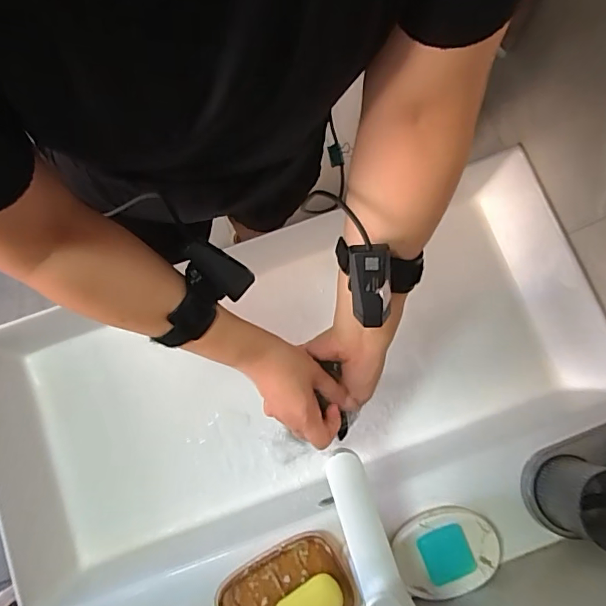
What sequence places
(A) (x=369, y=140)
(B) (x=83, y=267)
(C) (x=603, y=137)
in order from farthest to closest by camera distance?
1. (C) (x=603, y=137)
2. (A) (x=369, y=140)
3. (B) (x=83, y=267)

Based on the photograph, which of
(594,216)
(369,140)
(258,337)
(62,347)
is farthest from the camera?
(62,347)

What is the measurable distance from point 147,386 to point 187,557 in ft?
0.77

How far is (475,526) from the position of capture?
22.88 inches

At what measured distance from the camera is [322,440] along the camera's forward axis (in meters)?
0.50

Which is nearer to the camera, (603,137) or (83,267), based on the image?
(83,267)

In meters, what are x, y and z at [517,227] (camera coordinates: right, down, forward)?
(0.301, -0.113, 0.716)

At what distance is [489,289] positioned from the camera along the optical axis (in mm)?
757

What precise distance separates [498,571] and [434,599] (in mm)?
79

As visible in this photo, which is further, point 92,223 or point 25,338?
point 25,338

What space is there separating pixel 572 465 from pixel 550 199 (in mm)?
336

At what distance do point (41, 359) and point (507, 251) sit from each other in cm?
70.5

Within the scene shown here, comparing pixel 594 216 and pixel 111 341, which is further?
pixel 111 341

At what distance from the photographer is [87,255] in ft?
1.16

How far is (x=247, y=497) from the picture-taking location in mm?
681

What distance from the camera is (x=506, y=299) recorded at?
2.480ft

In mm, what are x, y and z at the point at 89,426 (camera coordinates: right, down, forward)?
(-317, 177, 680)

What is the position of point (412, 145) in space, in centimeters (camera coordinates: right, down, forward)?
(8.4, -12.8, 38.5)

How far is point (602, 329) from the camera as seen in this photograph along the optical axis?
664 mm

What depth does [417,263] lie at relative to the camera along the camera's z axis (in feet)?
1.49

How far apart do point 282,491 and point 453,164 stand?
1.637ft

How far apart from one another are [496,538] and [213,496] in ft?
1.16

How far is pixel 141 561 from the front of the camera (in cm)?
63.9
